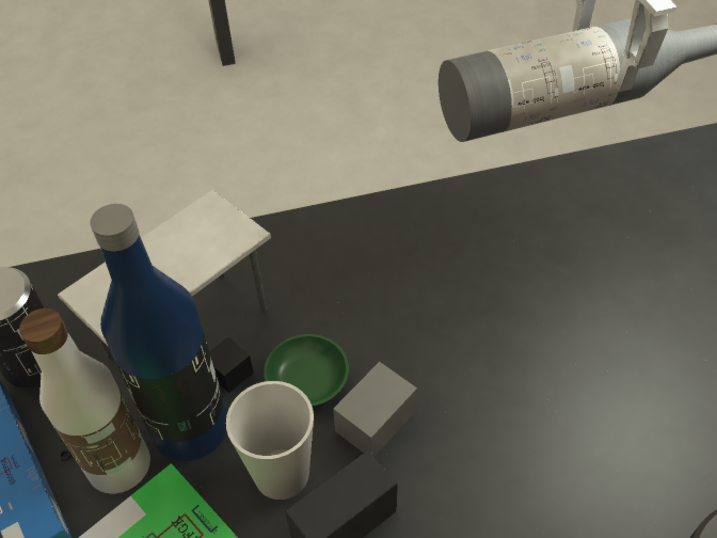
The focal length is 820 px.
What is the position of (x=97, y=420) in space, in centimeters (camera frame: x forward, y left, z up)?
(67.0, 21.3, -12.3)

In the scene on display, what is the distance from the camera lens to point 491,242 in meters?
0.949

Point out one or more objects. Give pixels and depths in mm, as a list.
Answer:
- block (375, 409): 765 mm
- bottle (561, 76): 737 mm
- cup (271, 432): 764 mm

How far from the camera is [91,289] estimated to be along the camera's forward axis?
2.512 feet

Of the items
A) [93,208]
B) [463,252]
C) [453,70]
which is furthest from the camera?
[93,208]

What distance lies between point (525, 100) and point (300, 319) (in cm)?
33.2

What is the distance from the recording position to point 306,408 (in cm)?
70.6

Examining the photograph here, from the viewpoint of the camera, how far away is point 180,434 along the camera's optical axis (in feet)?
2.442

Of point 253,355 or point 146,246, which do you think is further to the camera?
point 253,355

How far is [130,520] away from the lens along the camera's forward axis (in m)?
0.727

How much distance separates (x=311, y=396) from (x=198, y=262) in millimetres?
174

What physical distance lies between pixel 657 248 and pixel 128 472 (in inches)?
24.45

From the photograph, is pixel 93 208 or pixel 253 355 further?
pixel 93 208

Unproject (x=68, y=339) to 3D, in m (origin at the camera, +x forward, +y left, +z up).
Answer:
(0.622, 0.219, -0.054)

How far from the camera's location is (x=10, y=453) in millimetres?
754

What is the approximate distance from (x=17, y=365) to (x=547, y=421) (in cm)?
52.1

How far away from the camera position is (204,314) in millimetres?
893

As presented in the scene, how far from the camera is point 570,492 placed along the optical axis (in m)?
0.756
